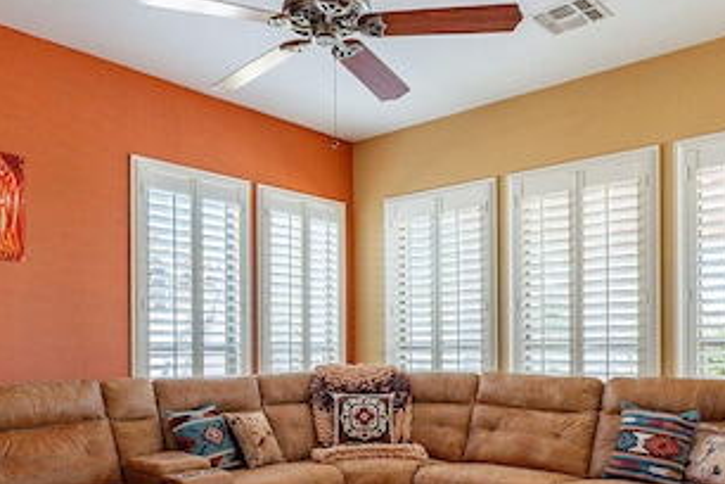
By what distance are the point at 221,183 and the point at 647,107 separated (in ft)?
9.35

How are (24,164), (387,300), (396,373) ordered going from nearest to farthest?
(24,164), (396,373), (387,300)

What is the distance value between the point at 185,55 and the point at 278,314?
77.0 inches

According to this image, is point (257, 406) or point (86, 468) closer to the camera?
point (86, 468)

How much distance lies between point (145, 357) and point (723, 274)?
3551mm

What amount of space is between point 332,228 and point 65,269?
2.48m

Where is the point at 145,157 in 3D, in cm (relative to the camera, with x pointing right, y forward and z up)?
(-144, 453, 53)

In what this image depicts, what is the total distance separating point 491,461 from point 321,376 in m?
1.28

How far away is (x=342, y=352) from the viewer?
5.84 m

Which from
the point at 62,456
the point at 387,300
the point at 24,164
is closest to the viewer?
the point at 62,456

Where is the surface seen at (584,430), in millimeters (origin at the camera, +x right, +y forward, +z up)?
(1297, 4099, -1134)

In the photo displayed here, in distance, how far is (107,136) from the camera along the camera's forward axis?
4.34m

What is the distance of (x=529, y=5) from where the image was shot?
395cm

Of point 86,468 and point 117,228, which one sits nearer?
point 86,468

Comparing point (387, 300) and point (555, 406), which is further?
point (387, 300)

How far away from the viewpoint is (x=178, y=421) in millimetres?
3893

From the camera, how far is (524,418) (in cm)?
435

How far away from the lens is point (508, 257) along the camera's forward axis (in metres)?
5.21

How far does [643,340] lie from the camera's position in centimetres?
452

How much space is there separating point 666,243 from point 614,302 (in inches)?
18.7

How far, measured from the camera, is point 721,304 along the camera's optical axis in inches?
168

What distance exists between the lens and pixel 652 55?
4.71 meters

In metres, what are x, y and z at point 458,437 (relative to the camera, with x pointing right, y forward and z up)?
(0.63, 4.55, -1.32)
